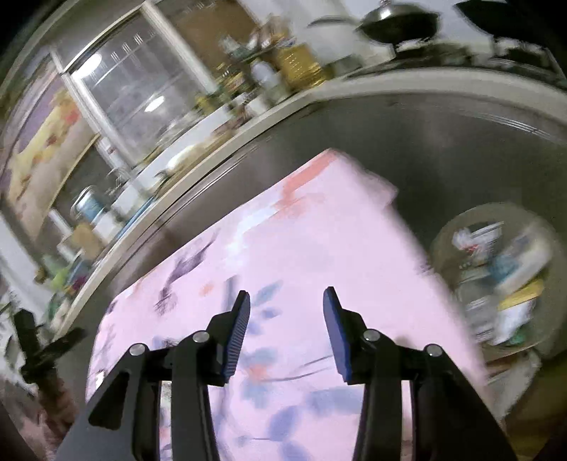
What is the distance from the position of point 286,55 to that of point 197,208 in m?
0.807

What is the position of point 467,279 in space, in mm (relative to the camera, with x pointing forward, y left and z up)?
(193, -221, -44)

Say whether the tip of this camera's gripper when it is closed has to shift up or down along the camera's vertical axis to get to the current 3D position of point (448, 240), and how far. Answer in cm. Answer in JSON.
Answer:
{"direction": "up", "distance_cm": 3.9}

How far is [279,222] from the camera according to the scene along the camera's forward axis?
39.8 cm

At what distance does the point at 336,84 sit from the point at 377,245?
649 millimetres

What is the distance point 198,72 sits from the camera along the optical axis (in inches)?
36.69

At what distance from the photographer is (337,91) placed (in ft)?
1.801

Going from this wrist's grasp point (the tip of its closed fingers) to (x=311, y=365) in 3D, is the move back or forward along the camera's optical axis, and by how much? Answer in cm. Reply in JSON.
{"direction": "forward", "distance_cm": 7.4}

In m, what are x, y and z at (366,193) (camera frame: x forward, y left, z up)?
(0.316, -0.125, 0.076)

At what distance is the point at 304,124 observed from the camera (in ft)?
2.480

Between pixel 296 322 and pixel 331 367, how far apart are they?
2.83 inches

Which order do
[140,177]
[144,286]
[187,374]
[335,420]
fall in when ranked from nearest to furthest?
[187,374]
[335,420]
[144,286]
[140,177]

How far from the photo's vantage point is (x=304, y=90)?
830 millimetres

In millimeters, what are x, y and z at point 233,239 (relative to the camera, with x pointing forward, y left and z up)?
(449, 108, 7)

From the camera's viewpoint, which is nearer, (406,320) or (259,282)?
(406,320)

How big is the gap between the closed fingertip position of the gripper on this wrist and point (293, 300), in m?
0.145

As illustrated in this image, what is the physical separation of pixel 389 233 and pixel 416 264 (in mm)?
58

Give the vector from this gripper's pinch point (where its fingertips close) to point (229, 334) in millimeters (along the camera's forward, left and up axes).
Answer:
(-46, 24, -2)

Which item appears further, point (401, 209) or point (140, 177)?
point (140, 177)

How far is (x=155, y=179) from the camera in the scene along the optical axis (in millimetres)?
1035

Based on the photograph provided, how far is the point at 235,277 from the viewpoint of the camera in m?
0.362

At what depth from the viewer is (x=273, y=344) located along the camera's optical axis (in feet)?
0.798

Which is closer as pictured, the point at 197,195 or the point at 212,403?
the point at 212,403

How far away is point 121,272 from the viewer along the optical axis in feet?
2.392

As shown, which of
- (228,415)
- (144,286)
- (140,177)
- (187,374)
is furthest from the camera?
(140,177)

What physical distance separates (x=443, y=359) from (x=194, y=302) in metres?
0.401

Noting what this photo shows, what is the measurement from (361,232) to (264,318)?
6.70 inches
